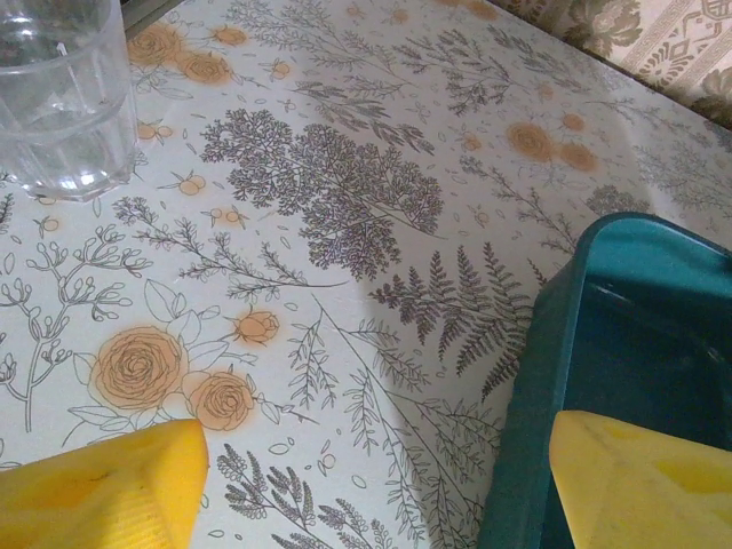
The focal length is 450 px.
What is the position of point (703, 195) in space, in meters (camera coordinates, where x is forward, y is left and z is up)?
(0.363, -0.275, 0.066)

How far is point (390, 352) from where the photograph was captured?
235 mm

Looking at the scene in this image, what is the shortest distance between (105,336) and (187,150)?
11.9 centimetres

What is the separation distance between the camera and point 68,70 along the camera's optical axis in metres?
0.174

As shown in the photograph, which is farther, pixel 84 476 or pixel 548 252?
pixel 548 252

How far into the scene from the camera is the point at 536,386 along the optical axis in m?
0.199

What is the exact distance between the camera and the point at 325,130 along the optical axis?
296mm

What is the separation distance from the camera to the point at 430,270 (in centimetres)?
26.5

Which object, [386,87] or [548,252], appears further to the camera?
[386,87]

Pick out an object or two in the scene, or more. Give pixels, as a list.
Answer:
- clear glass [57, 97]

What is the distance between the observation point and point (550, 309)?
0.221 metres

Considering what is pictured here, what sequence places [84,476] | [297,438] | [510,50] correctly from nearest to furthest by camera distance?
1. [84,476]
2. [297,438]
3. [510,50]

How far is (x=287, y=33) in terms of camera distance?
0.332 meters

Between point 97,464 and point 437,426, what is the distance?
17.6 cm

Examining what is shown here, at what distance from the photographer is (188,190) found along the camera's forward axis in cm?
25.1

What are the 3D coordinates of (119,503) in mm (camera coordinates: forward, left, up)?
(65, 37, -34)

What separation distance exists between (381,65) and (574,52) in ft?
0.674

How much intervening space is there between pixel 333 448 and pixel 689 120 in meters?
0.435
